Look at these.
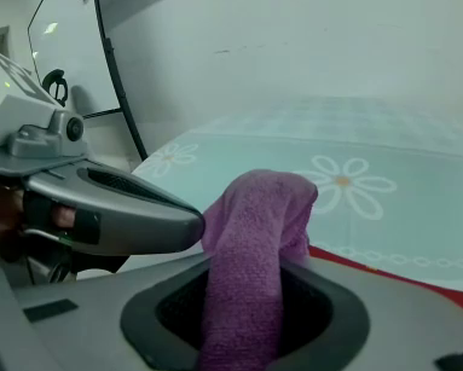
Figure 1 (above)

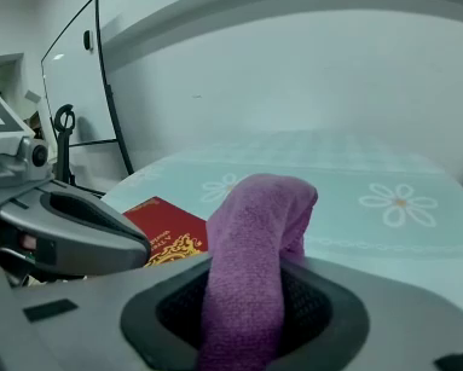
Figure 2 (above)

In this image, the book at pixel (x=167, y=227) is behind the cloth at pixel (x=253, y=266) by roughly 0.194 m.
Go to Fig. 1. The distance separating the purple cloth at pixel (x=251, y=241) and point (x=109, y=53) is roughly 0.888 m.
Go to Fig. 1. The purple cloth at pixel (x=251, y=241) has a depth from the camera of 0.080 m.
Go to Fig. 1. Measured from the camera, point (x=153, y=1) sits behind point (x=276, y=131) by 0.169 m.
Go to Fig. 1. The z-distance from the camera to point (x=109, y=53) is 0.559 m.
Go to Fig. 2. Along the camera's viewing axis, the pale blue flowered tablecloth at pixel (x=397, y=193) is 0.285 m out.
